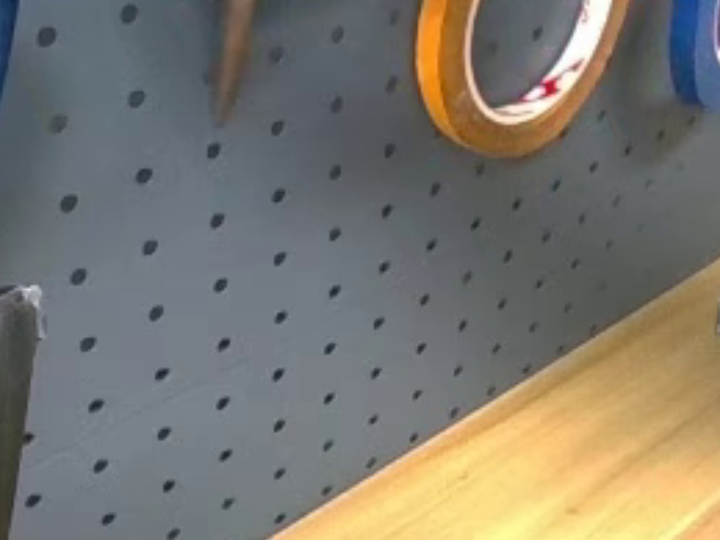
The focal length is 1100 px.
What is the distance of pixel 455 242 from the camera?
0.41 m

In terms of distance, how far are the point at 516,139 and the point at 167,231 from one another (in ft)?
0.45

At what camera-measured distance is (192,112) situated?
0.30 metres

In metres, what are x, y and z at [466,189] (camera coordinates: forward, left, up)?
(0.403, -0.038, 0.029)

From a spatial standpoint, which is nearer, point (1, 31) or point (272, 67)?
point (1, 31)

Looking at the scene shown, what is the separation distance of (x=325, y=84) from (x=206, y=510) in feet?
0.51

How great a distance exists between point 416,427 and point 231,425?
101mm

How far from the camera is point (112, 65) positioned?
0.28 m

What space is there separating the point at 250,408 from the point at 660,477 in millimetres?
179

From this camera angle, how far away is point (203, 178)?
316mm

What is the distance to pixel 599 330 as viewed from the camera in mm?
519

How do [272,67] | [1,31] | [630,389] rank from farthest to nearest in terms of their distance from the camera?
1. [630,389]
2. [272,67]
3. [1,31]

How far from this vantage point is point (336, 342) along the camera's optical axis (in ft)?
1.28

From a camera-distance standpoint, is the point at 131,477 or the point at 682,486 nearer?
the point at 131,477

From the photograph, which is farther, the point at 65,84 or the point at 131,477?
the point at 131,477

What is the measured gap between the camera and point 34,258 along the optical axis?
0.29m

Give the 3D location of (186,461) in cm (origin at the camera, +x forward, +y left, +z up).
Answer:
(36.7, 5.8, -6.4)

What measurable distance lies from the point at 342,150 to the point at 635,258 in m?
0.21

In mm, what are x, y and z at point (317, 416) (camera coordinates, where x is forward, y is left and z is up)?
(403, 16, -54)

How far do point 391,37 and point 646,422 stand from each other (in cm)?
22.3

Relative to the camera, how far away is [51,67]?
0.27 meters

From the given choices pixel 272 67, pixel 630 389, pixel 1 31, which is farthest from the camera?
pixel 630 389

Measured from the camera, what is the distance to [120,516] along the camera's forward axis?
1.173 ft
